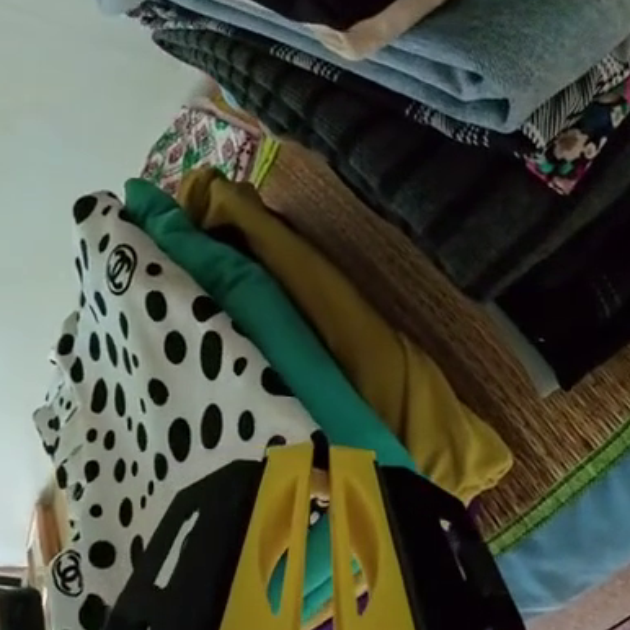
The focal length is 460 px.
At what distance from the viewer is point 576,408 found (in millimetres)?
256

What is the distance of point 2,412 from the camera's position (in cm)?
123.9

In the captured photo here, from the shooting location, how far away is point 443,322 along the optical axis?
36.0 centimetres

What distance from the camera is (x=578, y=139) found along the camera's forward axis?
0.143m

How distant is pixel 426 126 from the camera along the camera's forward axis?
0.170 m

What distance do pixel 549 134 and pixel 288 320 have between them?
205 mm

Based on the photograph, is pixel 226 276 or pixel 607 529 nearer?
pixel 607 529

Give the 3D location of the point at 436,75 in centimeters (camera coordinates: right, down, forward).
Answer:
(4.0, -8.4, 15.0)

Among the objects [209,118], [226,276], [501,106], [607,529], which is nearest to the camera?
[501,106]

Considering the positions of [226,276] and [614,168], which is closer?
[614,168]

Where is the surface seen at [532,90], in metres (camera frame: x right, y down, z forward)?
(0.062, -0.070, 0.124)

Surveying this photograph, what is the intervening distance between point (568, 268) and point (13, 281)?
4.048 ft

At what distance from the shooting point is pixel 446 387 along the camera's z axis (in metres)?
0.268

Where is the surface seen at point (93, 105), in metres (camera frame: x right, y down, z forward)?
(-0.467, -0.488, 0.924)

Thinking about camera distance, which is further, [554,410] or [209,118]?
[209,118]

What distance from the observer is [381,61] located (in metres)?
0.160

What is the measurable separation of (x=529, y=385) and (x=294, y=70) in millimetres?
233

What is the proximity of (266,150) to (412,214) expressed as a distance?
541 mm

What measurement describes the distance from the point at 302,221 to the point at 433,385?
0.342 metres

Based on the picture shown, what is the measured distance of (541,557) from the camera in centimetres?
25.6

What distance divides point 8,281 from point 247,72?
111.4 centimetres

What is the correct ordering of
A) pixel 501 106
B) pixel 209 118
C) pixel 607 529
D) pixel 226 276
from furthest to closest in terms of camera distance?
1. pixel 209 118
2. pixel 226 276
3. pixel 607 529
4. pixel 501 106

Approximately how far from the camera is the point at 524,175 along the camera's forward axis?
0.154 m
